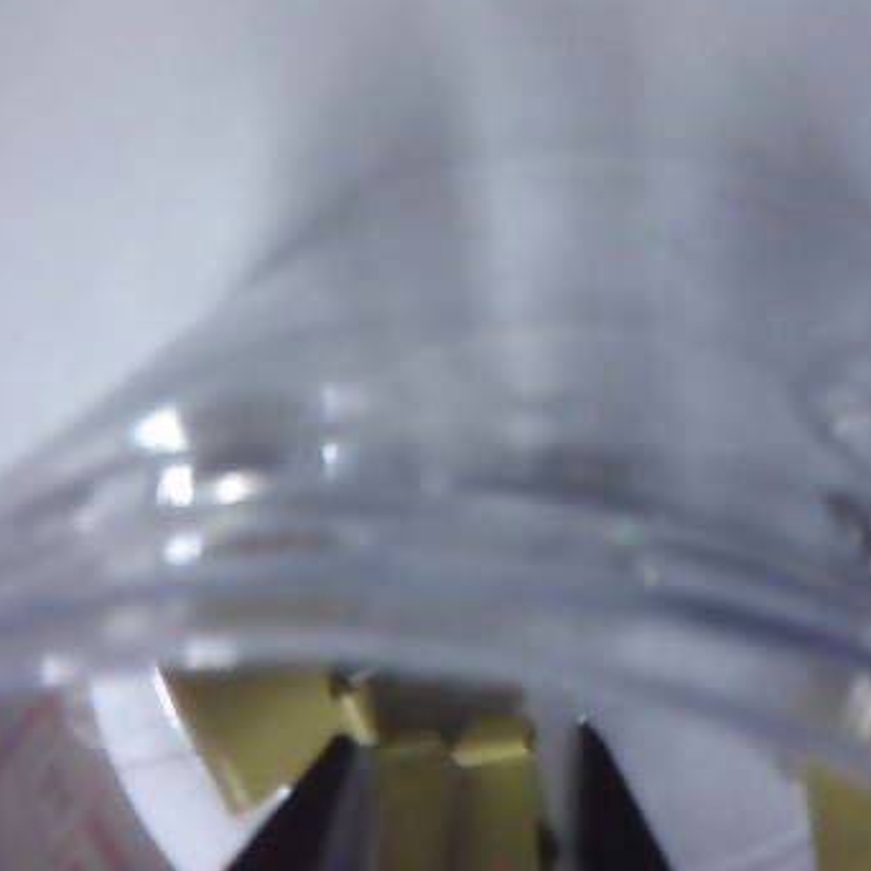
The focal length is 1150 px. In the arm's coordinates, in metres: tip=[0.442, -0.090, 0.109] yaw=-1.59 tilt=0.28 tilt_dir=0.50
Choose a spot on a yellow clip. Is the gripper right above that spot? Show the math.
Yellow clip: at (452, 811)
Going straight down, the gripper lands at: (512, 658)
Error right in the image ~ -0.005 m
Error up in the image ~ -0.015 m
Image right, in the arm's axes = (cos(yaw), sin(yaw)) = (cos(-1.59), sin(-1.59)) = (-0.019, -1.000)
Image up, in the arm's axes = (-sin(yaw), cos(yaw)) = (1.000, -0.019)
Move = error right * image right + error up * image up = -0.005 * (-0.019, -1.000) + (-0.015) * (1.000, -0.019) = (-0.015, 0.005) m
Goal = tip + move = (0.442, -0.090) + (-0.015, 0.005) = (0.427, -0.085) m
Length of the move = sqrt((-0.015)**2 + 0.005**2) = 0.016 m
Lined up (within 0.02 m)? 0.016 < 0.02, so yes
